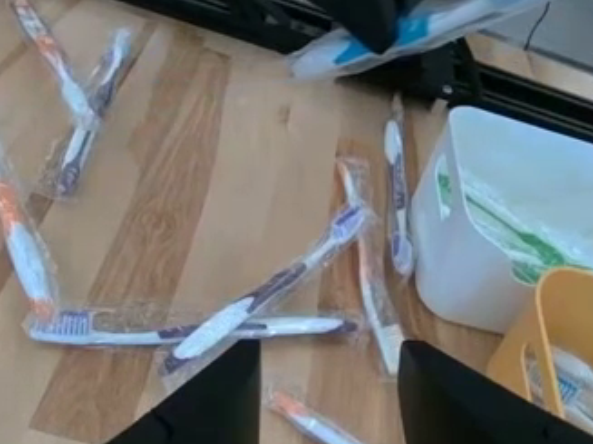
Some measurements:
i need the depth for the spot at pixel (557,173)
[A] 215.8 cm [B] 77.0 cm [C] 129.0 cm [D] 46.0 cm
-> D
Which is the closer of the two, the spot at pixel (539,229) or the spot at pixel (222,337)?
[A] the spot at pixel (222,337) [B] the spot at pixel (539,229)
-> A
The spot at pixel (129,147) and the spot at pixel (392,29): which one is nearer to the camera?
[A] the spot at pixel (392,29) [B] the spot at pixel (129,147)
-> A
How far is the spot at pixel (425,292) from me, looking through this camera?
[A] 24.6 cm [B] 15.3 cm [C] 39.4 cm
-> C
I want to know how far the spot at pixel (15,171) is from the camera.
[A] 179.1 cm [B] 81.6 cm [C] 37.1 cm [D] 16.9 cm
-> C
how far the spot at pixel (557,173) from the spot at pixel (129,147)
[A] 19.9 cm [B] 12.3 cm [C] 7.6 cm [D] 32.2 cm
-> D
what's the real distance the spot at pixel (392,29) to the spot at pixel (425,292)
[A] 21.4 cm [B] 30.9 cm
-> A
